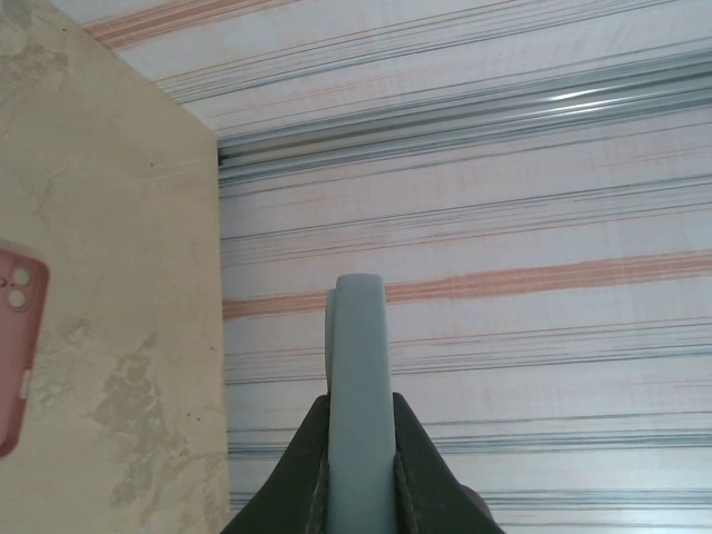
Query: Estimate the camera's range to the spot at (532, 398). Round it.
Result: Estimated at 60 cm.
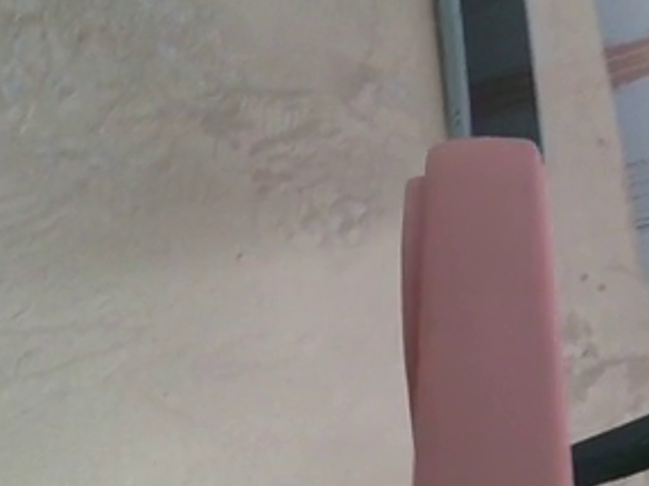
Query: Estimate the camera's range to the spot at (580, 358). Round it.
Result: Estimated at 49 cm.
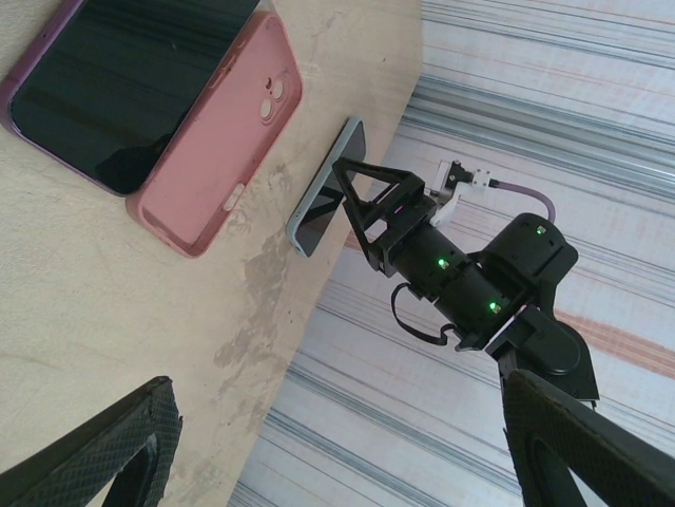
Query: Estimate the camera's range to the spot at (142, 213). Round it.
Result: Estimated at 22 cm.
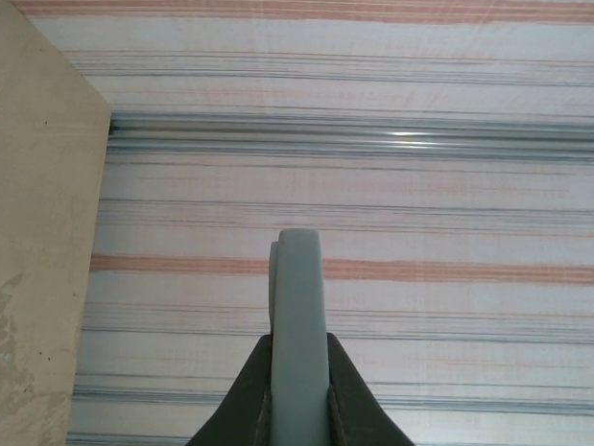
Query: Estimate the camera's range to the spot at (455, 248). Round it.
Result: Estimated at 69 cm.
